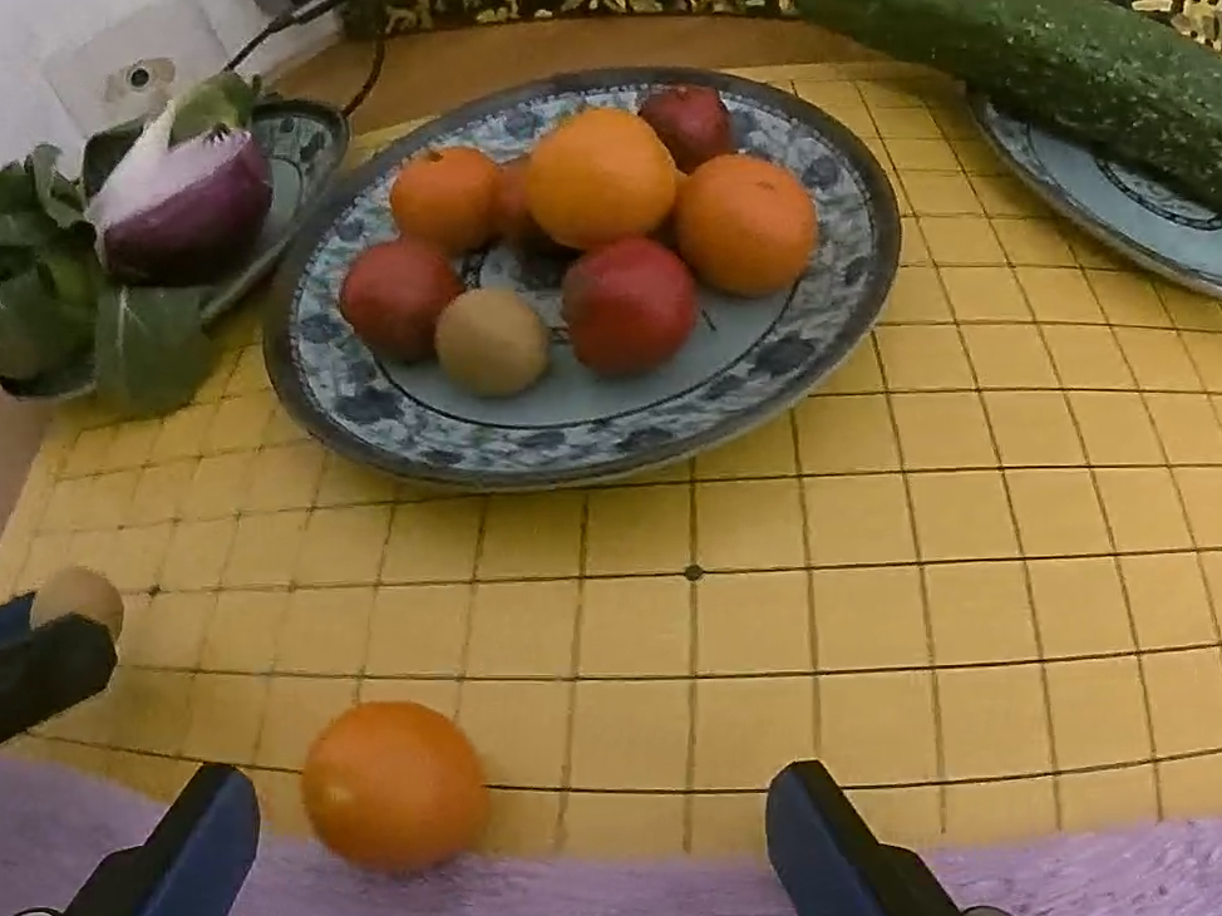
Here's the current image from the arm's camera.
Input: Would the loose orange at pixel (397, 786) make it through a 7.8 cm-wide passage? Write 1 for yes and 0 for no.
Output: 1
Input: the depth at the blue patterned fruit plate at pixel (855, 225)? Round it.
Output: about 17 cm
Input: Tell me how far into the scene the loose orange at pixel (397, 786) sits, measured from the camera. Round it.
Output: about 12 cm
